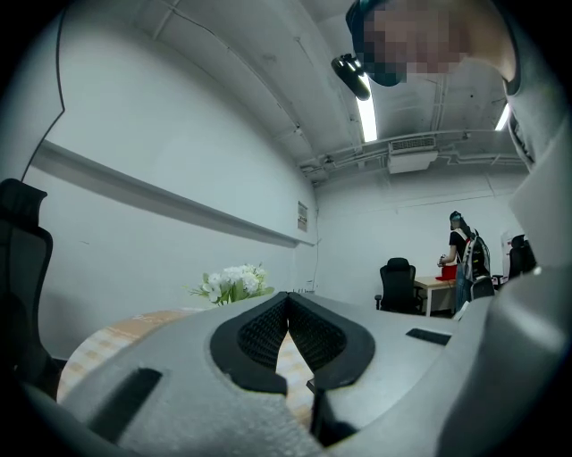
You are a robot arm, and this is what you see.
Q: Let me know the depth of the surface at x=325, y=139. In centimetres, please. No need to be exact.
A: It's about 225 centimetres away.
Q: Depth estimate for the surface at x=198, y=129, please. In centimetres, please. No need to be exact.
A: I'd estimate 99 centimetres.
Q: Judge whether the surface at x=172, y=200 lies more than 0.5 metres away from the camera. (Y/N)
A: Y.
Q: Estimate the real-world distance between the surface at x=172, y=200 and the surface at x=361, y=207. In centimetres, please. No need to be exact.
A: Straight line: 314 centimetres.
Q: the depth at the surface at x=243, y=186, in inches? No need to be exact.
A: About 57 inches from the camera.
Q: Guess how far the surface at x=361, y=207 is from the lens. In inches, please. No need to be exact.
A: Roughly 106 inches from the viewpoint.
